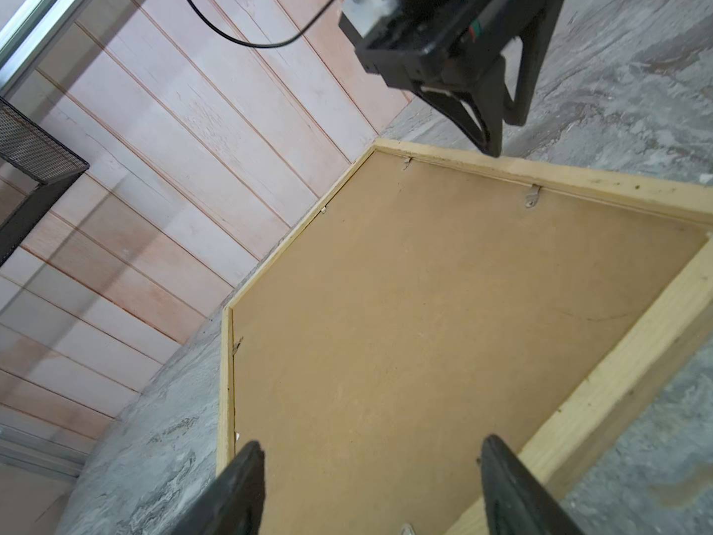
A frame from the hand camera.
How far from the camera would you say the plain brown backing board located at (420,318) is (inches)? 9.3
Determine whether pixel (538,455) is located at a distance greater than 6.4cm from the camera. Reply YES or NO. YES
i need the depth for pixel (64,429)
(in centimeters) 62.3
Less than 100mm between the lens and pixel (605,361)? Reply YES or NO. NO
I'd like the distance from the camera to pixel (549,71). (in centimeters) 32.5
